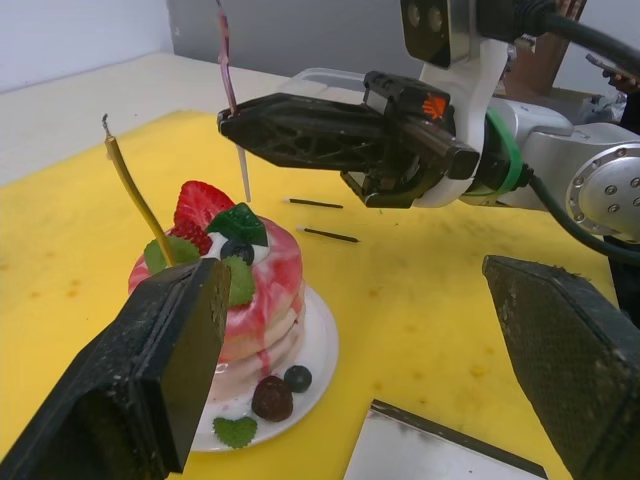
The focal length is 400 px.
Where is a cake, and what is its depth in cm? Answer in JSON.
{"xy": [265, 327], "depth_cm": 18.1}
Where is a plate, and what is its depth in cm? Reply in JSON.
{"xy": [318, 352], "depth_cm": 22.7}
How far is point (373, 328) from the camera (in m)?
0.252
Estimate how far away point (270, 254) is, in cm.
19.5
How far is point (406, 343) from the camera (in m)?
0.245
